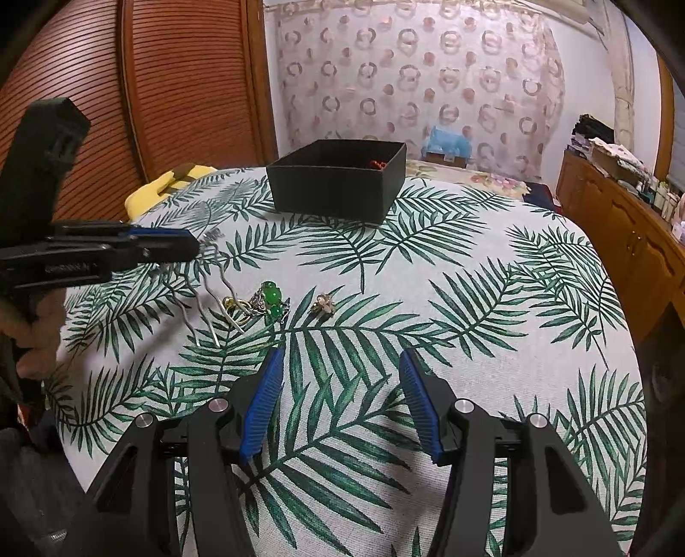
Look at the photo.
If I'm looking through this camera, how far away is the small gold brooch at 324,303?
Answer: approximately 6.9 inches
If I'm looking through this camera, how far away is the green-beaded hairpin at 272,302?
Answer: approximately 7.1 inches
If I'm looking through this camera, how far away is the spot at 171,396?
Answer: approximately 5.2 inches
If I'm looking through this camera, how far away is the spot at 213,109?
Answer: approximately 35.3 inches
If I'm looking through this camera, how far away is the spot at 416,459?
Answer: approximately 4.1 inches
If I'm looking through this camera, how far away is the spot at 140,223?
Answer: approximately 13.5 inches
